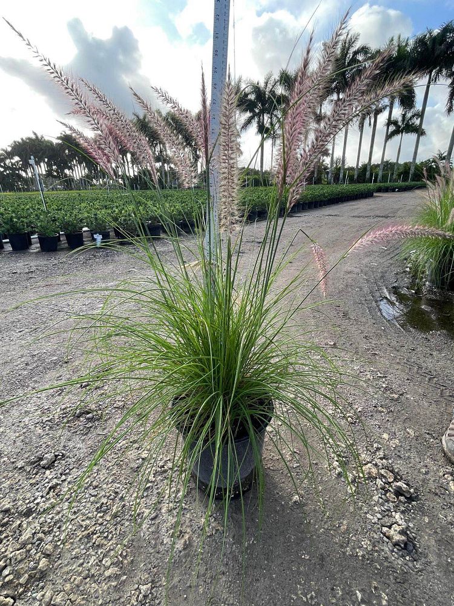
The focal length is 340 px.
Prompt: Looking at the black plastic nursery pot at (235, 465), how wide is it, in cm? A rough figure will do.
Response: 29cm.

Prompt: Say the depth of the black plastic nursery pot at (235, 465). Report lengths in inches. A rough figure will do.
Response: 36in.

